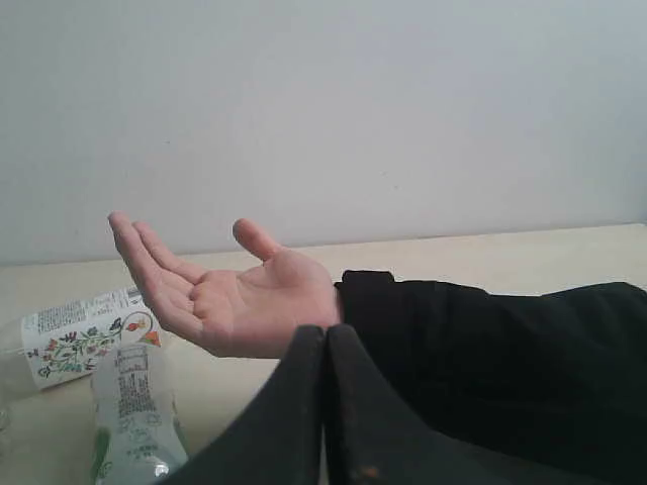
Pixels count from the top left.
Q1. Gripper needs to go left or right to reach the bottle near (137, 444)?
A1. left

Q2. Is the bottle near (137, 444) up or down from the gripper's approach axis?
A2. down

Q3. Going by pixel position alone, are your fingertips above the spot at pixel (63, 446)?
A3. yes

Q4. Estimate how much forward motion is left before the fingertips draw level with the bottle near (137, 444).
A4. 14.3 centimetres

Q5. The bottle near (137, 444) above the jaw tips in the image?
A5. no

